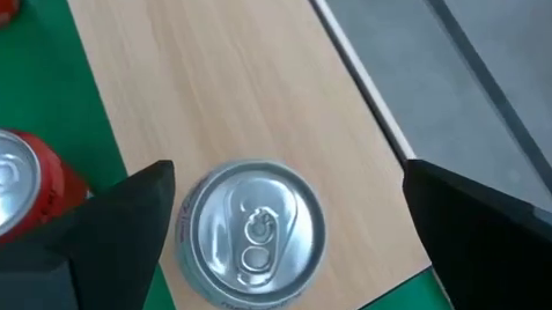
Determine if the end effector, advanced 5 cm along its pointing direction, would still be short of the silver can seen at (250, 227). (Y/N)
N
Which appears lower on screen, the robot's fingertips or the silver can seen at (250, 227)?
The silver can seen at (250, 227)
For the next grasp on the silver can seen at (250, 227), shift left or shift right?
Left
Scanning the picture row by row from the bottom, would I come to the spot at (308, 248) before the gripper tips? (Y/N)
Y
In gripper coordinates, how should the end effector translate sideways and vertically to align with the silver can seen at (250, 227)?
1.6 cm left / 3.6 cm down
